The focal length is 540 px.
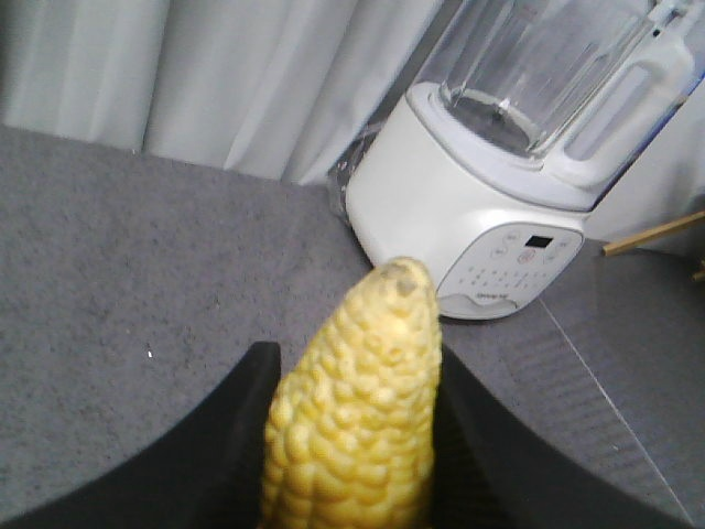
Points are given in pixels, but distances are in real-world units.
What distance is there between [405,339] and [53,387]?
1.078 feet

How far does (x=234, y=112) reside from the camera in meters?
0.576

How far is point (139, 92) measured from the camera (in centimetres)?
51.8

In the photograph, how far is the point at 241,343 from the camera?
0.437 meters

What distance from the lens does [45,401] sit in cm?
33.5

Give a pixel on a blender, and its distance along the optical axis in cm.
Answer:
(495, 209), 47.3 cm

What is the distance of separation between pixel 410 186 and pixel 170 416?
0.286 meters

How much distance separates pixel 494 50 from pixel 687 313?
23.35 inches

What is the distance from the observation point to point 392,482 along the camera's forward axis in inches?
2.69

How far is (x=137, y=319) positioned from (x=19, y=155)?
0.656 ft

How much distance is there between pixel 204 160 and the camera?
59.8cm

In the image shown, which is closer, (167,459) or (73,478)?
(167,459)

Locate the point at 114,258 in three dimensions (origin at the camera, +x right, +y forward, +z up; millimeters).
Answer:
(-193, 443, -8)

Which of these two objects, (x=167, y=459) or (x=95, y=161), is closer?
(x=167, y=459)

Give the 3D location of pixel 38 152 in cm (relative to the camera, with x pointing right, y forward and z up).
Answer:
(-28.3, 49.6, 8.6)

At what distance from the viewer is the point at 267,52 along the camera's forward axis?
53.9 cm

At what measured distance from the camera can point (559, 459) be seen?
7.4 cm

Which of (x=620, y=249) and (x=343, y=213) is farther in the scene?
(x=620, y=249)
